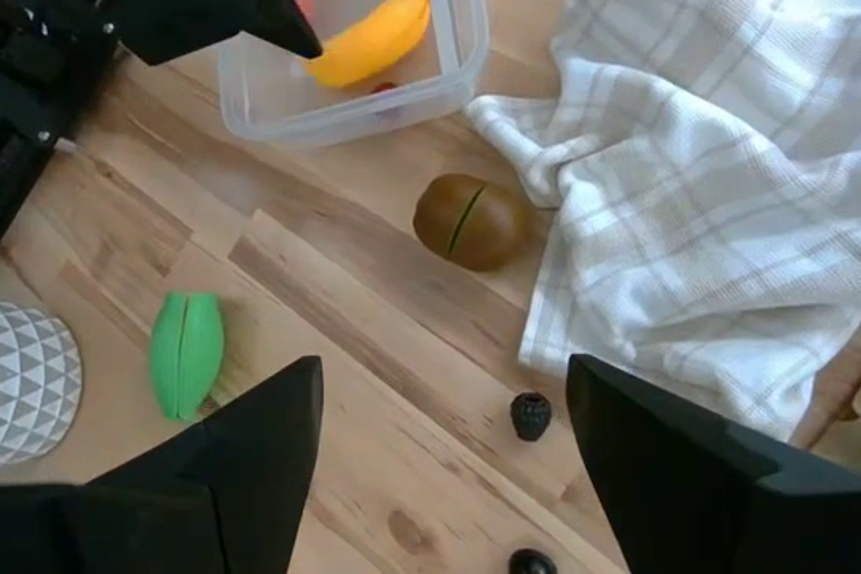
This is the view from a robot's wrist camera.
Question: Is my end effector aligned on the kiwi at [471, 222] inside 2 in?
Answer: Yes.

